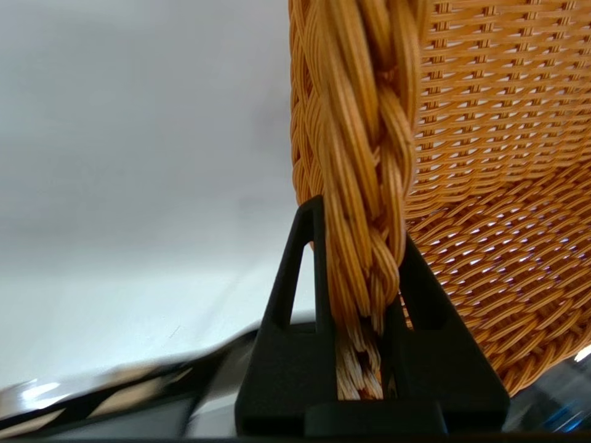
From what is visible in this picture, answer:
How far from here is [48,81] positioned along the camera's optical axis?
0.19 metres

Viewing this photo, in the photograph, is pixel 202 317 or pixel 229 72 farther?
pixel 202 317

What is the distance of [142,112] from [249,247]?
0.12 m

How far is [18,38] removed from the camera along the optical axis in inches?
6.97

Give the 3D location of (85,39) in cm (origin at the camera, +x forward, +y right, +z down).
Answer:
(18.8, -9.6, -8.4)

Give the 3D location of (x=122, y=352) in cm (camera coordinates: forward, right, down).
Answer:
(27.8, -11.8, 9.1)

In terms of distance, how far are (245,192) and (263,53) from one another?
8.8cm

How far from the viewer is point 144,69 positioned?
20.7cm

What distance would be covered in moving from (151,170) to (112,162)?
20mm

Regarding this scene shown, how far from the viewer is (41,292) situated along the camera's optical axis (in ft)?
0.76

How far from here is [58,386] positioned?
0.864ft

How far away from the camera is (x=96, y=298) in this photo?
0.822 feet

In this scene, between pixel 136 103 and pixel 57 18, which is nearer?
pixel 57 18

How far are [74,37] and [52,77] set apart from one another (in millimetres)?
21

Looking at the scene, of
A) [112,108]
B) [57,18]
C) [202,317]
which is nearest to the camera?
[57,18]

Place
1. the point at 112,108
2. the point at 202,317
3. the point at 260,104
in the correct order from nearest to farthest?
the point at 112,108, the point at 260,104, the point at 202,317

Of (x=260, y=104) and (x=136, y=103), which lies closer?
(x=136, y=103)

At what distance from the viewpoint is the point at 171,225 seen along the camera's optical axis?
0.26 m

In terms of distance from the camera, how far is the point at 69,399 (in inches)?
10.71

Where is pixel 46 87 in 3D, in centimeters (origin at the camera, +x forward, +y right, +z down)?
(18.9, -11.4, -6.2)

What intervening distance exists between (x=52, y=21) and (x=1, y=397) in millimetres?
216

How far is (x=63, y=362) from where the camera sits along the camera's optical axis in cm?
25.7

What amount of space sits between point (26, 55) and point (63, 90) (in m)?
0.02
